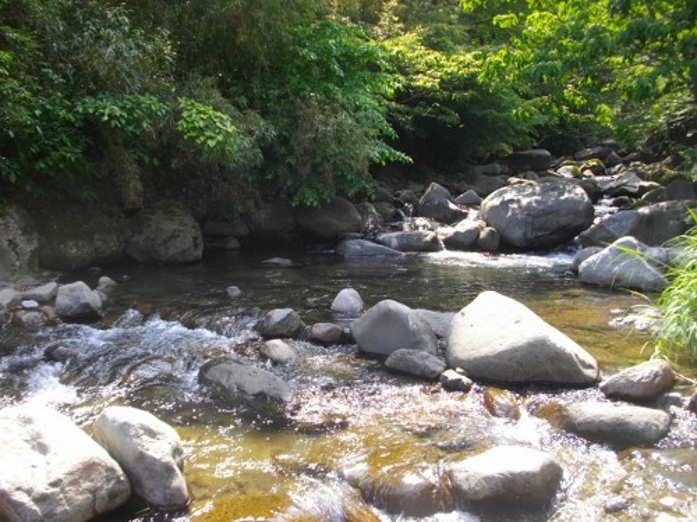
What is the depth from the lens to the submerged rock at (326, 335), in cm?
647.7
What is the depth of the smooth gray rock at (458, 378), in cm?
526.6
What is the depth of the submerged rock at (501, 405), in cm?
487.3
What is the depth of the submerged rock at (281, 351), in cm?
599.4
